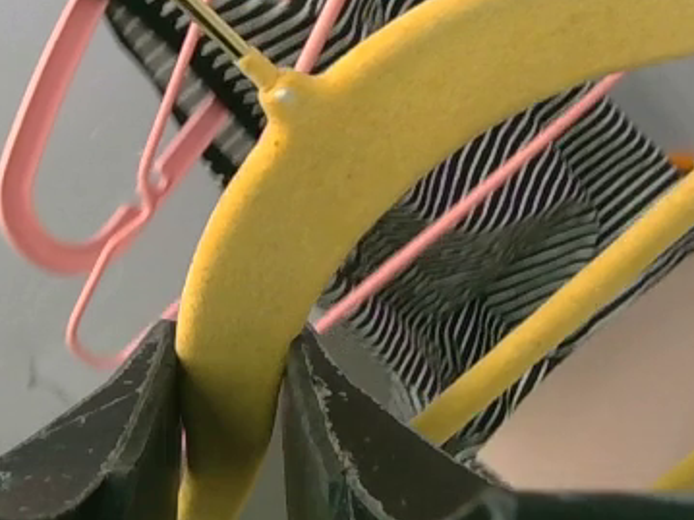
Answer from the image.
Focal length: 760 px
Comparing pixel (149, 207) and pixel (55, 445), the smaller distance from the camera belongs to pixel (55, 445).
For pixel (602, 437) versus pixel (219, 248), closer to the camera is pixel (219, 248).
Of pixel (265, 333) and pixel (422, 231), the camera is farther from pixel (422, 231).
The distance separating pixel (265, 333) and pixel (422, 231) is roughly 37 centimeters.
